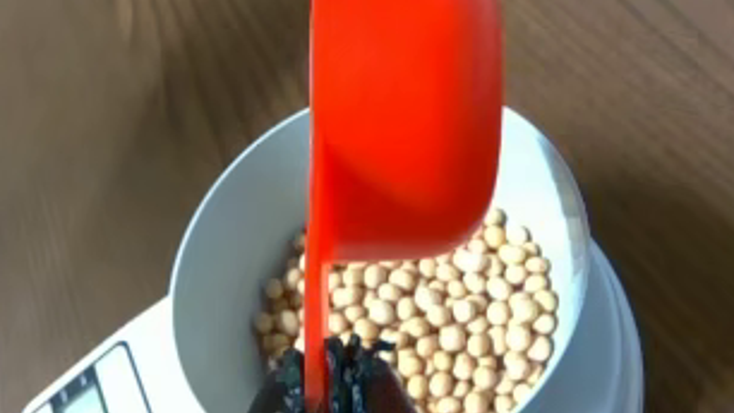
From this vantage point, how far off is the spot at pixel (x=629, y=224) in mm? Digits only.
292
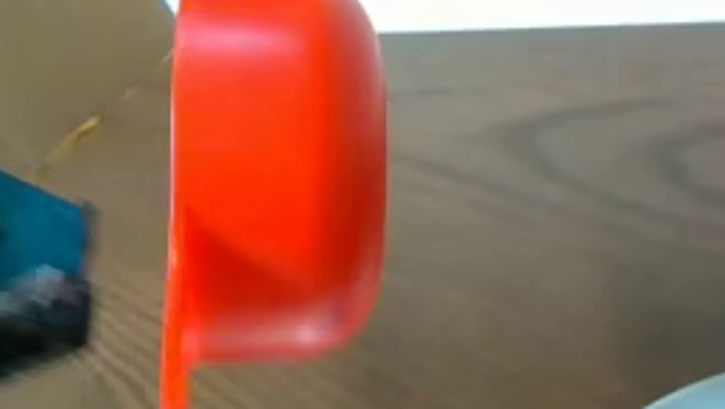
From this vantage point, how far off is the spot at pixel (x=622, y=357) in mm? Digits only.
385
